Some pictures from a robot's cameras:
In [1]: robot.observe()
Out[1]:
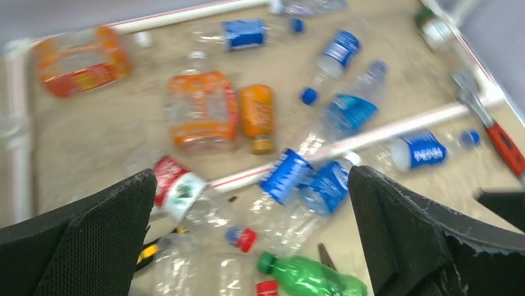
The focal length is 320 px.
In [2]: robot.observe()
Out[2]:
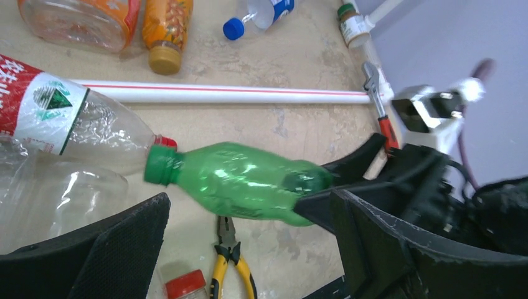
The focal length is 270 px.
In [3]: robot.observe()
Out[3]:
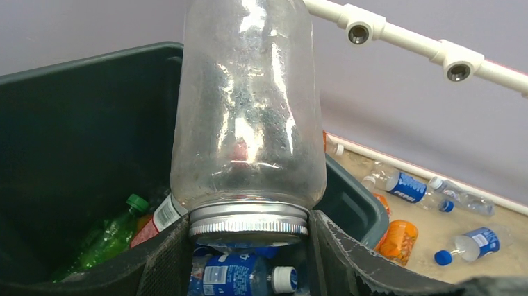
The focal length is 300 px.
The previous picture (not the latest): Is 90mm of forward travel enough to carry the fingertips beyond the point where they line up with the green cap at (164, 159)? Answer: Yes
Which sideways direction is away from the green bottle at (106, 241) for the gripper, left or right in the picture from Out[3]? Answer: Right
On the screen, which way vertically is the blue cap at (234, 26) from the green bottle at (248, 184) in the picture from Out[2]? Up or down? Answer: Up
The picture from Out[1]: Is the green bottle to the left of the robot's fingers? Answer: No
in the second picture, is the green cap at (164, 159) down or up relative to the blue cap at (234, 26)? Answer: Down
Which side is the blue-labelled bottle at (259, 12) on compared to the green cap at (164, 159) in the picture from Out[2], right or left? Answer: Right
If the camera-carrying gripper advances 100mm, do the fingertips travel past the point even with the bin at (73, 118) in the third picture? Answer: No
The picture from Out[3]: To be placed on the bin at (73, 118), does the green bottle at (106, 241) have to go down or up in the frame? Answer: Up
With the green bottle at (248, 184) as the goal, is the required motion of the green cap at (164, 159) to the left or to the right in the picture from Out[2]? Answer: Right
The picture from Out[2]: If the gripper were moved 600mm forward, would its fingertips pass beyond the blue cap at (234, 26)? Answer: Yes
